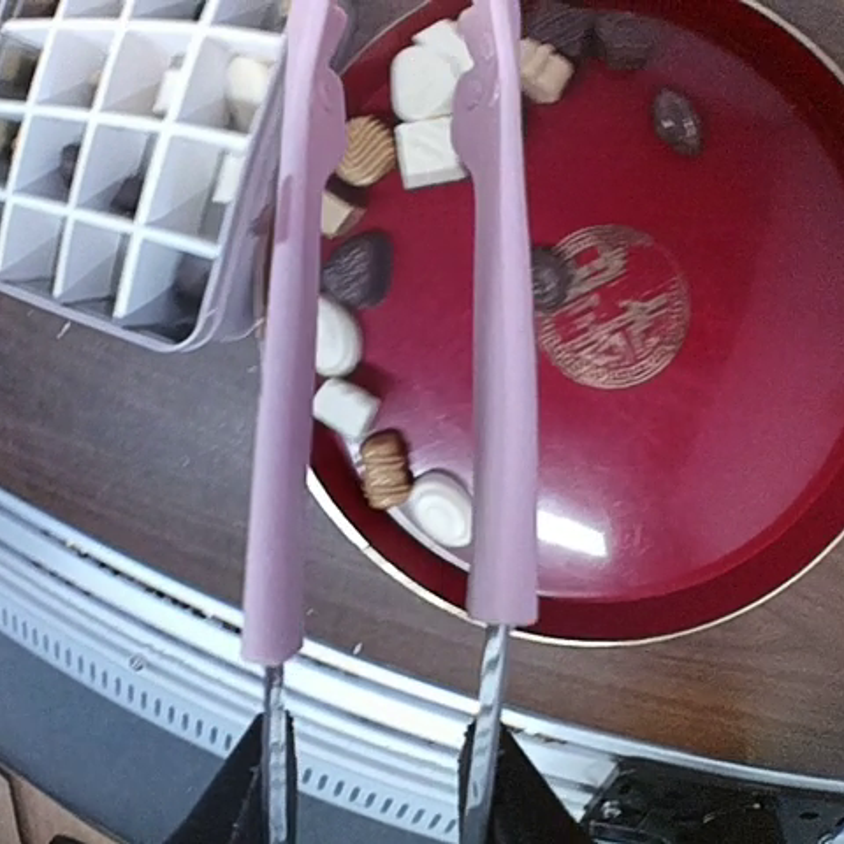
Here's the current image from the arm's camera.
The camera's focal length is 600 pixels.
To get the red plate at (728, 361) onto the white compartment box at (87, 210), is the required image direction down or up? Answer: up
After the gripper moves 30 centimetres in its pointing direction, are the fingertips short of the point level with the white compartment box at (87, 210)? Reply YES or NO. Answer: NO
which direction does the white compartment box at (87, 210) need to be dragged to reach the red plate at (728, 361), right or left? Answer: right
